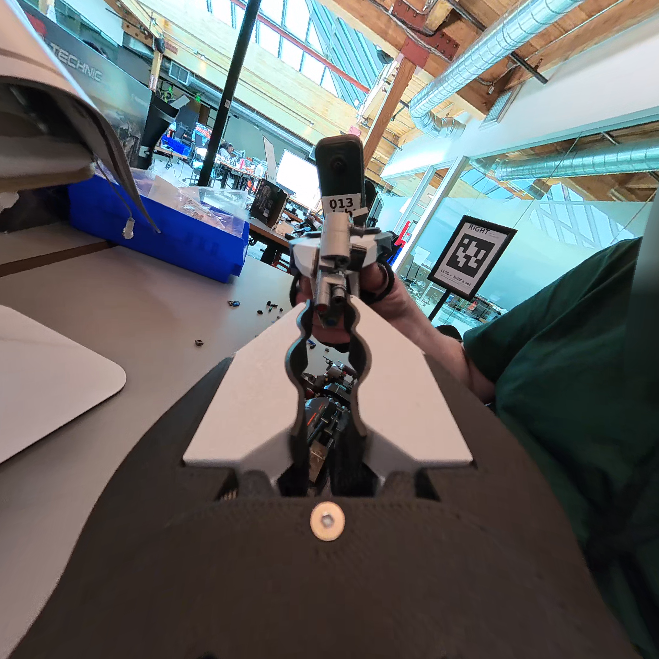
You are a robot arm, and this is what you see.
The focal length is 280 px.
Could you estimate how far the small grey lego assembly near (x=333, y=264) is from the camera? Answer: 13.6 cm
Which object lies further away from the lens, the blue bin near (x=171, y=242) or the counter near (x=117, y=321)? Answer: The blue bin
Could you estimate how far pixel (x=254, y=382) is from the camera? Answer: 8.3 cm
I need to know which is nearer the camera, pixel (x=188, y=287) or pixel (x=462, y=97). Answer: Pixel (x=188, y=287)
What's the distance from my viewpoint to pixel (x=425, y=128)? Answer: 422.6 cm
Looking at this photo, what's the depth of pixel (x=113, y=425)? Answer: 22.4 cm
